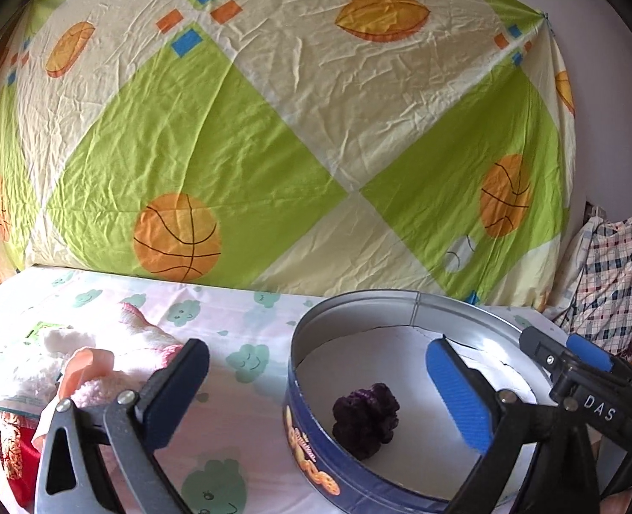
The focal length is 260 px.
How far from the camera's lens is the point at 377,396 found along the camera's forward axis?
157 mm

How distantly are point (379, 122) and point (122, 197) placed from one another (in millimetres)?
385

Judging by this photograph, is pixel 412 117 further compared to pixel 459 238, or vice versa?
pixel 459 238

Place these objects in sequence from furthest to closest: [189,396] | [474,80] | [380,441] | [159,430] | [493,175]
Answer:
[493,175]
[474,80]
[380,441]
[189,396]
[159,430]

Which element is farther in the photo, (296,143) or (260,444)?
(296,143)

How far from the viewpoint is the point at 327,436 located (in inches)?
4.29

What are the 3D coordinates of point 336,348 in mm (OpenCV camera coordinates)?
(24, 103, 282)

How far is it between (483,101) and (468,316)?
343 mm

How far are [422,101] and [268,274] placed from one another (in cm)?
35.2

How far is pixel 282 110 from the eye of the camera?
29.4 cm

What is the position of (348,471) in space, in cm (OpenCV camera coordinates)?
(1.6, 10.8, 9.9)

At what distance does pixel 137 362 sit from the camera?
0.538 feet

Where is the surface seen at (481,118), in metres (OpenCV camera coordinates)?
(0.274, -0.235, 0.326)

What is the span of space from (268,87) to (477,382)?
1.171ft

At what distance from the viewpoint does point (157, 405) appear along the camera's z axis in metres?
0.062

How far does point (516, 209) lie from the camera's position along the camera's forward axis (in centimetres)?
38.3

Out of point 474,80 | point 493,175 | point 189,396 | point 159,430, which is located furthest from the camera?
point 493,175

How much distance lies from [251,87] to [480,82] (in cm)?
35.8

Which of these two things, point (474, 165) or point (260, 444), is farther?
point (474, 165)

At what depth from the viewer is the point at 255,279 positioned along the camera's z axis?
1.317 ft

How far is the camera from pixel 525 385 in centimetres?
19.4

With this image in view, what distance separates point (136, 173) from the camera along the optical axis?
0.295 metres

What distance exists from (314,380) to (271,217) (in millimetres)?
218
